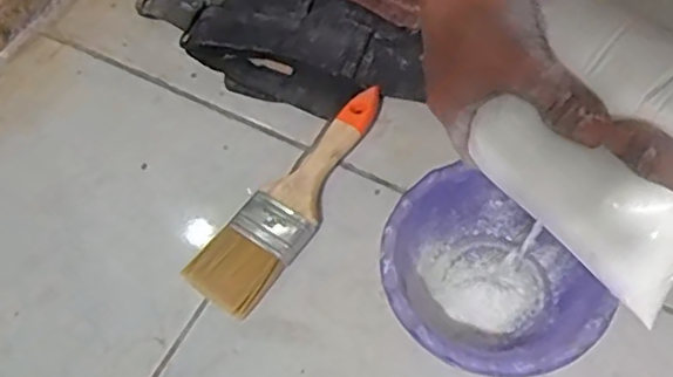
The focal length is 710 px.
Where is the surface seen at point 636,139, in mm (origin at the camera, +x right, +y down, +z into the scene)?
(138, -22, 327)

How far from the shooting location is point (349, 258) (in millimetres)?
458

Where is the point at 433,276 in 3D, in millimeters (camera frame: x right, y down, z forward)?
(61, 56, 451)

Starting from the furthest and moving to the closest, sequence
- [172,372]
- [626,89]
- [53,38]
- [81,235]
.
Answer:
[53,38]
[81,235]
[172,372]
[626,89]

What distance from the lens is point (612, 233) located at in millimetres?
337

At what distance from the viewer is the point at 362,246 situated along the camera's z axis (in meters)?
0.47

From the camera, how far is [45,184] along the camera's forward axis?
510 millimetres

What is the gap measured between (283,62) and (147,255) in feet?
0.55

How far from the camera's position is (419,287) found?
44.2 centimetres

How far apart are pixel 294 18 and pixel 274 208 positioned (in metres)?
0.15

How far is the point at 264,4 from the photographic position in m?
0.54

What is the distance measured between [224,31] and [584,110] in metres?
0.29

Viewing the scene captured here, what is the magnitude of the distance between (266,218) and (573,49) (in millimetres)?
223

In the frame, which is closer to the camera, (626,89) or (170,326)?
(626,89)

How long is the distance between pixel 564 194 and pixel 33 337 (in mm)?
336

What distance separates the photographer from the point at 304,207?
468mm

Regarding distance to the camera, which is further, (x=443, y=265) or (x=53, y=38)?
(x=53, y=38)

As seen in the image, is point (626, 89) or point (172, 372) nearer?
point (626, 89)

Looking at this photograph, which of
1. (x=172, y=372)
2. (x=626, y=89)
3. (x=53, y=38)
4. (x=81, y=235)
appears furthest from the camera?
(x=53, y=38)

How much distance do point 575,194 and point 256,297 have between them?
0.21 meters

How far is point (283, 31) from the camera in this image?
52.4 cm

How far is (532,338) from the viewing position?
0.42 metres

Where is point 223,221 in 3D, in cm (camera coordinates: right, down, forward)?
(-7.7, 2.3, 48.7)
